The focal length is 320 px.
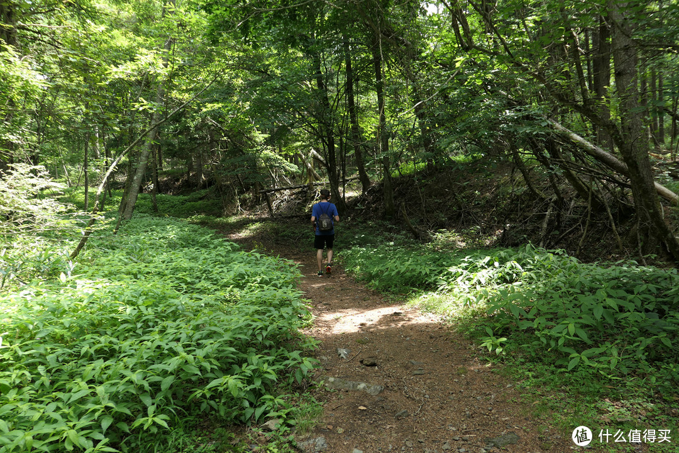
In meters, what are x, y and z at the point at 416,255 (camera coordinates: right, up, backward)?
(1.94, -0.72, -8.11)

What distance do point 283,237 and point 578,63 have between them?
9951mm

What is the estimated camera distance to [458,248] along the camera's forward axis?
8805 mm

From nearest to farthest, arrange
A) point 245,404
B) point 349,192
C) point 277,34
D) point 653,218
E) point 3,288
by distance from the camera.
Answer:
point 245,404
point 3,288
point 653,218
point 277,34
point 349,192

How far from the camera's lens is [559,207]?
27.5 feet

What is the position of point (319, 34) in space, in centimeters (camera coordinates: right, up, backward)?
(-68, 638, -1070)

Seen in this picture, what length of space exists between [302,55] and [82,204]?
16.7 meters

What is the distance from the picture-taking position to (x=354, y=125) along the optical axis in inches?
484

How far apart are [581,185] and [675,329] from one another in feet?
16.2

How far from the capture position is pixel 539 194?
29.3ft

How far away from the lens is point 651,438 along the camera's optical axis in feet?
8.29

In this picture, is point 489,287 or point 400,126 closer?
point 489,287

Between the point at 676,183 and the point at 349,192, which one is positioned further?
the point at 349,192

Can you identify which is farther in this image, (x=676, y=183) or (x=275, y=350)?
(x=676, y=183)

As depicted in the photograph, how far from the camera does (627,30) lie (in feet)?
14.7

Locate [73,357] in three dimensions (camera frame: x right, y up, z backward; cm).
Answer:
(-260, -128, -315)

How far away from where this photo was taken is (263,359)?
3.38m

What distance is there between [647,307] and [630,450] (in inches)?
81.5

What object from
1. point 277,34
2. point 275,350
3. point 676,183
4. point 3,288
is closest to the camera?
point 275,350

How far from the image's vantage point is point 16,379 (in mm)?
2658

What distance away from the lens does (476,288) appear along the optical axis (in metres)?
5.41

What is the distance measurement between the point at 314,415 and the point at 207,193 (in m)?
20.1

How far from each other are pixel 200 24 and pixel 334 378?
1071cm
